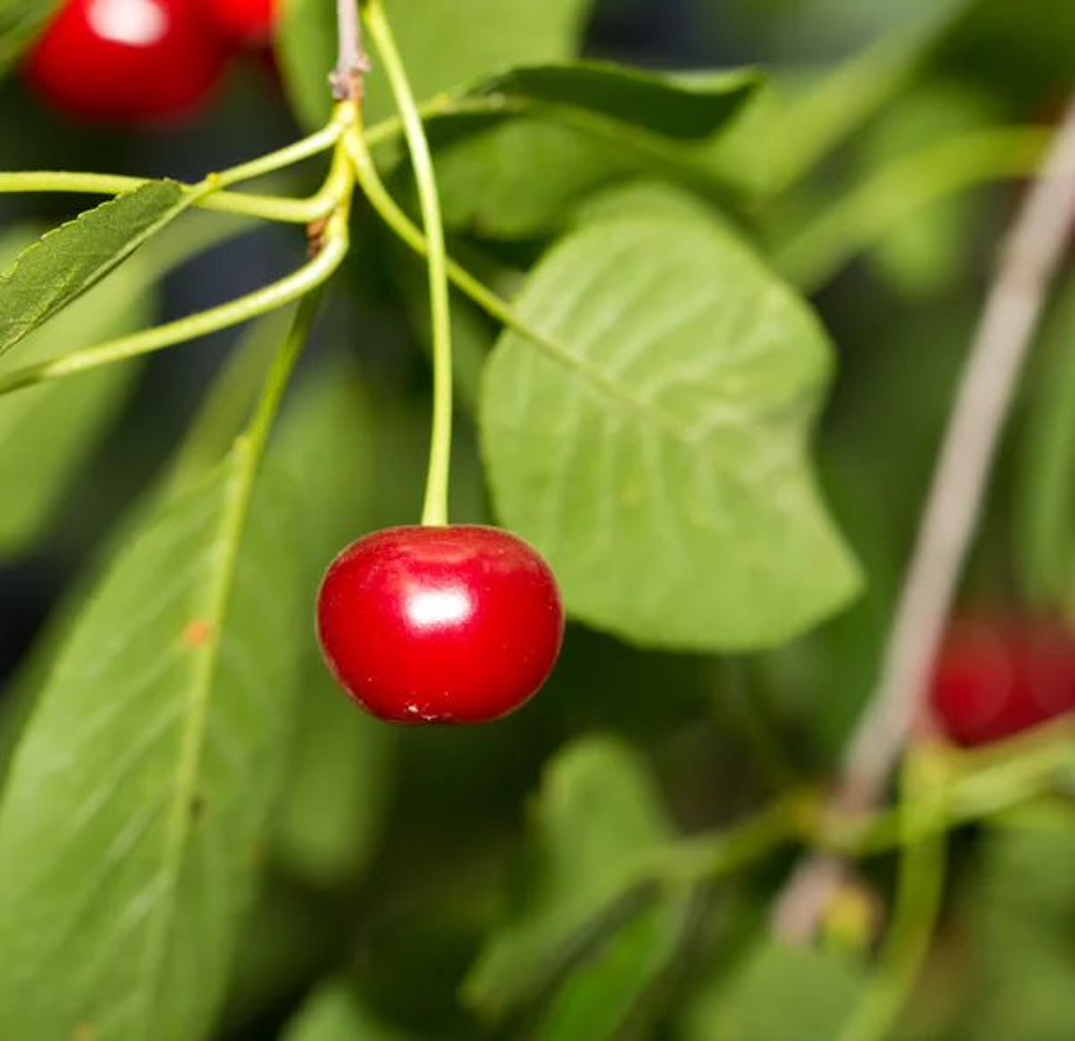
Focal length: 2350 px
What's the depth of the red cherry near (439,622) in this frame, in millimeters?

190 millimeters.

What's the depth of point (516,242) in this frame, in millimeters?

249 millimeters.

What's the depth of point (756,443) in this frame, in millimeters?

238 millimeters.

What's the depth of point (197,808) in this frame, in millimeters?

245 millimeters.

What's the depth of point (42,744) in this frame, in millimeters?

237 millimeters.

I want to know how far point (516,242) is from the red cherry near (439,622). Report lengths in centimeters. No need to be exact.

7 centimeters.

